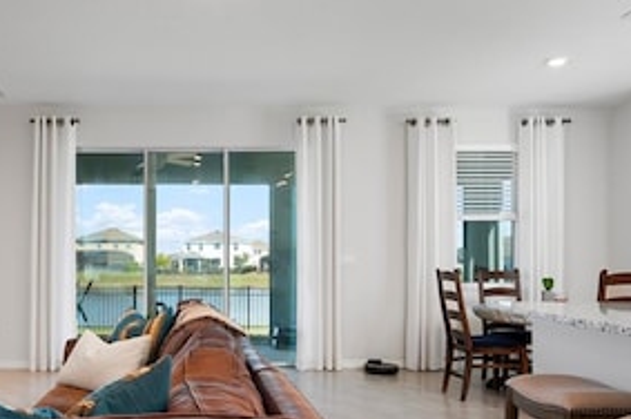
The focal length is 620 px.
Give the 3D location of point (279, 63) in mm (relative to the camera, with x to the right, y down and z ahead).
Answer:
(-319, -1108, 4898)

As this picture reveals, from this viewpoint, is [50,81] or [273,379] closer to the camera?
[273,379]

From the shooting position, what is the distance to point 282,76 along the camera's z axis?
5.26 metres

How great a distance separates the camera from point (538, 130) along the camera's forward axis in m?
6.67

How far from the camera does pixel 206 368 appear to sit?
1.57 meters

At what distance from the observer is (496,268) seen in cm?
661

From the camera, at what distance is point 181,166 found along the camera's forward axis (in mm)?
6114

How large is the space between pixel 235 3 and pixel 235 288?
10.5ft

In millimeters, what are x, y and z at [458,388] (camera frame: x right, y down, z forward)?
(1130, 1513, 5421)

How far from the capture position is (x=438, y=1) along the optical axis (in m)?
3.94

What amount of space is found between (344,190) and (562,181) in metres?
2.12

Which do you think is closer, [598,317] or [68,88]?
[598,317]

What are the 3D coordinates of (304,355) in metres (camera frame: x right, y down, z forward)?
(-0.15, 1.43, 6.03)

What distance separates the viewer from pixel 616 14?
173 inches

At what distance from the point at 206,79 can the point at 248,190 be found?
1.42 m

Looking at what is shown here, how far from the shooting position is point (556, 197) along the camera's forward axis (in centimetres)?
664

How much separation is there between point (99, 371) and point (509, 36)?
139 inches

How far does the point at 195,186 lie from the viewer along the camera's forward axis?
6141mm

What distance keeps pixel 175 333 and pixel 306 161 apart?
12.9 ft

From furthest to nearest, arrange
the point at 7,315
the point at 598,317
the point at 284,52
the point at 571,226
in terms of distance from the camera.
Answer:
1. the point at 571,226
2. the point at 7,315
3. the point at 284,52
4. the point at 598,317

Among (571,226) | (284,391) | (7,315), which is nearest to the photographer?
(284,391)

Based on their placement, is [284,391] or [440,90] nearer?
[284,391]

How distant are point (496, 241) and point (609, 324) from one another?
4401 millimetres
